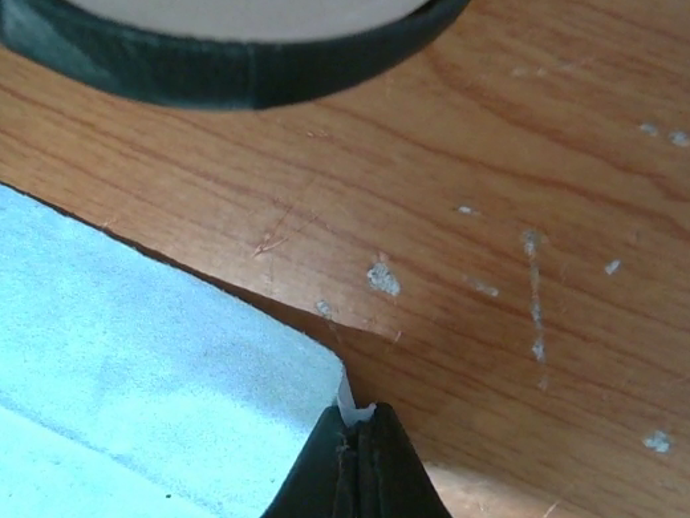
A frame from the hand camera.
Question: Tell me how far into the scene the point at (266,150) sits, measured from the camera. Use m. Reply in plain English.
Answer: From the viewpoint of this photo, the point at (266,150) is 0.087 m away.

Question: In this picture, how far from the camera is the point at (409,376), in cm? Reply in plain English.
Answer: The depth of the point at (409,376) is 9.2 cm.

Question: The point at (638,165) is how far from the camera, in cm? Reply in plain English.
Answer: From the viewpoint of this photo, the point at (638,165) is 7.3 cm away.

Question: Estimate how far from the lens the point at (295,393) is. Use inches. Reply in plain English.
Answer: The point at (295,393) is at a depth of 3.9 in.

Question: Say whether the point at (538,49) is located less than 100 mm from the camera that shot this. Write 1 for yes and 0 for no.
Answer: 1

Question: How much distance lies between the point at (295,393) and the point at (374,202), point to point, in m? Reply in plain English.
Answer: Between the point at (295,393) and the point at (374,202), the distance is 0.040 m.

